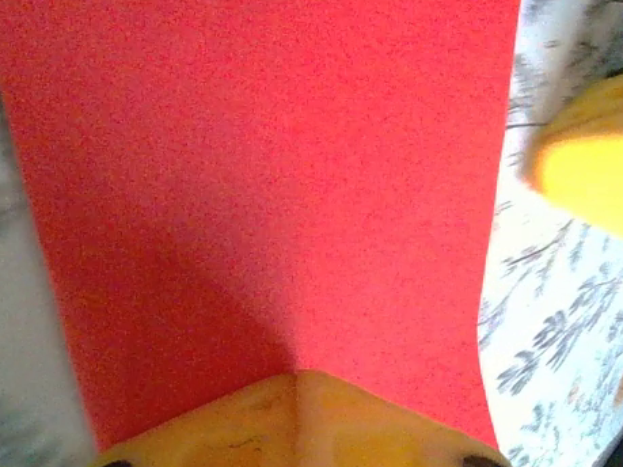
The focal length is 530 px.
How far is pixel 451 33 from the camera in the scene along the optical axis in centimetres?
9.1

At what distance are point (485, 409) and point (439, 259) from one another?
64 mm

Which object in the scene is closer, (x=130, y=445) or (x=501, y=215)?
(x=130, y=445)

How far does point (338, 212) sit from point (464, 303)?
5.4 centimetres

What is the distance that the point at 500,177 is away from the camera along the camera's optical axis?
0.412 ft

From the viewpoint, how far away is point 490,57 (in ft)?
0.334

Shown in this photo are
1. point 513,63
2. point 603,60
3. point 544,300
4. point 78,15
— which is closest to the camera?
point 78,15

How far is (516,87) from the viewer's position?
117 millimetres

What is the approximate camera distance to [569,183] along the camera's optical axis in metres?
0.124

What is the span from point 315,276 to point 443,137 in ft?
0.119

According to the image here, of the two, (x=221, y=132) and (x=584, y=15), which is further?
(x=584, y=15)

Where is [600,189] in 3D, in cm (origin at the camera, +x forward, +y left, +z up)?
(12.0, -6.4, 1.0)

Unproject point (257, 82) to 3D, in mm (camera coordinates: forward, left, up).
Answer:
(69, 7, 20)

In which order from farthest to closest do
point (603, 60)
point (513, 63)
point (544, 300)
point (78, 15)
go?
point (544, 300) → point (603, 60) → point (513, 63) → point (78, 15)

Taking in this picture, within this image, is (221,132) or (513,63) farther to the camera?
(513,63)

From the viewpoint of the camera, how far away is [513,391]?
0.601ft

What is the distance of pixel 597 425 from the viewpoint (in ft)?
0.993

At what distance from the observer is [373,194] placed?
3.60 inches

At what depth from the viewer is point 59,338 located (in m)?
0.062

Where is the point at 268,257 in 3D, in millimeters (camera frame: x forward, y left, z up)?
(80, 7, -4)

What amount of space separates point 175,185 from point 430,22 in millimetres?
51

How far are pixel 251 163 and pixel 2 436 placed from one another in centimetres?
4.5

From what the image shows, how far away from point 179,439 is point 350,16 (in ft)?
0.206
